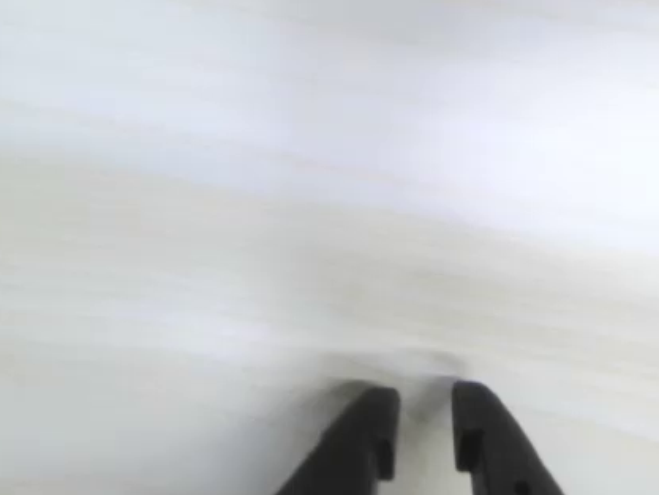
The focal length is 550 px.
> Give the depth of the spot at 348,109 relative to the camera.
~119mm
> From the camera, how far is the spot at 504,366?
~122mm
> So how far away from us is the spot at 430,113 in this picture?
~119mm
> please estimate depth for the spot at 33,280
~122mm
